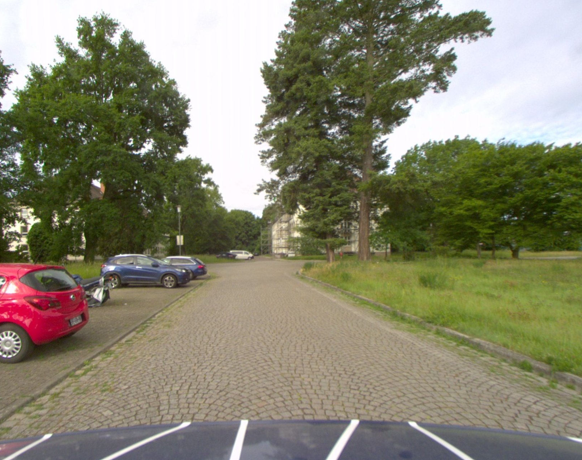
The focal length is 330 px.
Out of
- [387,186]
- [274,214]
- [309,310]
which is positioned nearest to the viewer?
[309,310]

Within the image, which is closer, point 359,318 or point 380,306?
point 359,318

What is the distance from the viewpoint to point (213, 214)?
68.3 metres

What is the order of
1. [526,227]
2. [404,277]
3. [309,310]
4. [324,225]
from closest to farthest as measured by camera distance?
[309,310] → [404,277] → [324,225] → [526,227]

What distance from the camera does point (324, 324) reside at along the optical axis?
24.2 ft

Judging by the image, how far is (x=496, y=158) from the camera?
35383 mm

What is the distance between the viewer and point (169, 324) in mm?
7428

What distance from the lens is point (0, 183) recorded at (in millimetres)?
21328

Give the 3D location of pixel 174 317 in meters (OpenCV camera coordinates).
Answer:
(-3.15, 2.35, 8.26)

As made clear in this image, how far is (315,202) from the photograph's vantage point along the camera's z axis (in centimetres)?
2655

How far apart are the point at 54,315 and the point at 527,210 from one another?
38812mm

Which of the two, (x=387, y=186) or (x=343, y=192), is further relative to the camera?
(x=343, y=192)

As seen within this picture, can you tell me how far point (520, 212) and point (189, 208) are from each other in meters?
54.1

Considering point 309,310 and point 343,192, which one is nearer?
point 309,310

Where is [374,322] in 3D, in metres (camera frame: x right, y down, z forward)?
(1.89, 2.22, 7.98)

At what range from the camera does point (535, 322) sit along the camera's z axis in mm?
7216

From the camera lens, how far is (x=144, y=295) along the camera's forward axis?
1273cm

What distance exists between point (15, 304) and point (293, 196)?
23.8 metres

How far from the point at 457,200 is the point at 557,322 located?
30130 millimetres

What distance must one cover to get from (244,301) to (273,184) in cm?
2214

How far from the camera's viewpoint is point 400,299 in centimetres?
946

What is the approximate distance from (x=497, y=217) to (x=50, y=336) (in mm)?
38360

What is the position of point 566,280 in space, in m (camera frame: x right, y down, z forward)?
(10.31, 2.00, 14.05)
